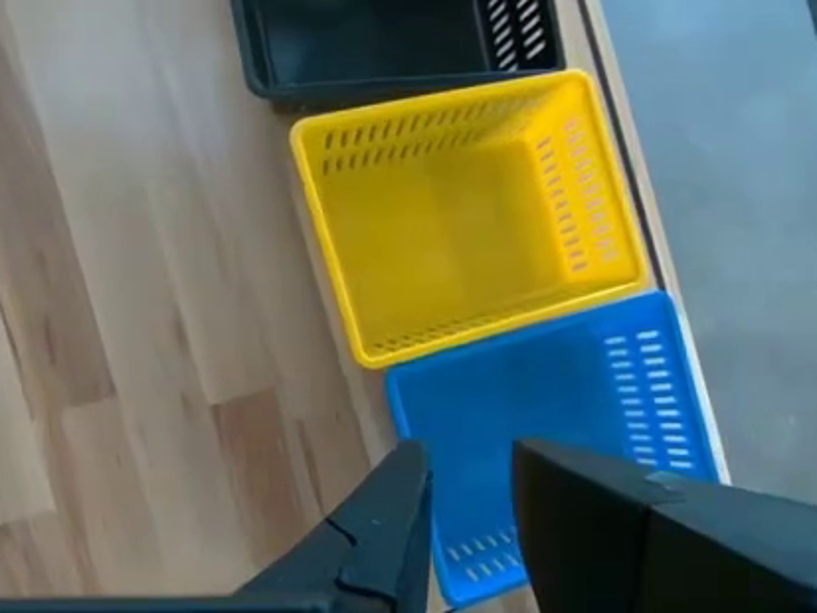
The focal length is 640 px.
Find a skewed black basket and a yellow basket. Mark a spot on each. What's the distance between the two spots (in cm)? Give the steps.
Skewed black basket: pixel (337, 52), depth ~ 38.9 cm
Yellow basket: pixel (469, 206), depth ~ 37.1 cm
Difference in the image plane ~ 12.6 cm
Depth difference = 38.9 - 37.1 = 1.8 cm
Distance = sqrt(difference in the image plane**2 + depth difference**2) = sqrt(12.6**2 + 1.8**2) = 12.7 cm
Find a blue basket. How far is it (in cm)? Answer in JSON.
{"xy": [580, 380], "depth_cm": 37.9}
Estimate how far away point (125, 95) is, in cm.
36.1
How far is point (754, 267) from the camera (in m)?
1.589
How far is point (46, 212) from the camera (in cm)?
34.7
